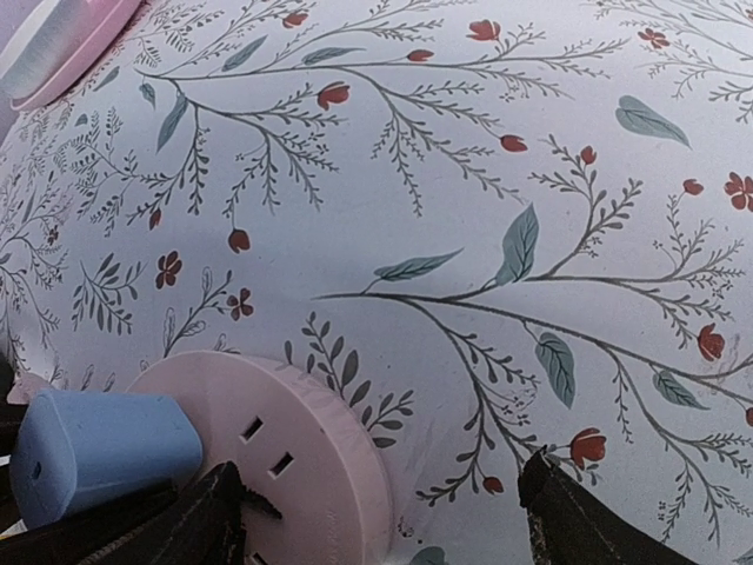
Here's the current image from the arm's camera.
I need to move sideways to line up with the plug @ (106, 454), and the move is 6.0 centimetres to the left.
